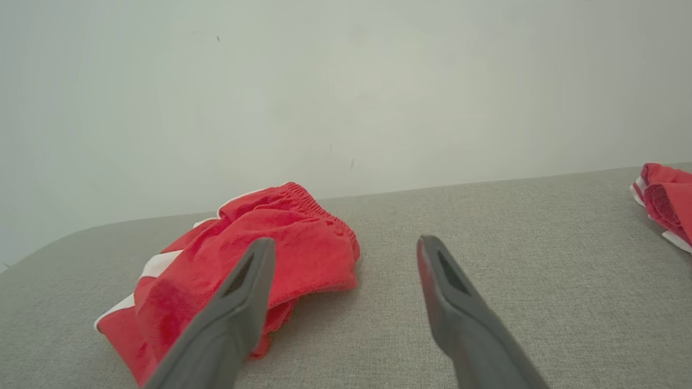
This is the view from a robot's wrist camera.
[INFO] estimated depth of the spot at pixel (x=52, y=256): 473 mm
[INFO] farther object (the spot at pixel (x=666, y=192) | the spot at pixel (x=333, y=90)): the spot at pixel (x=333, y=90)
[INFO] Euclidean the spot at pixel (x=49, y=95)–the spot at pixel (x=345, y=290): 807 mm
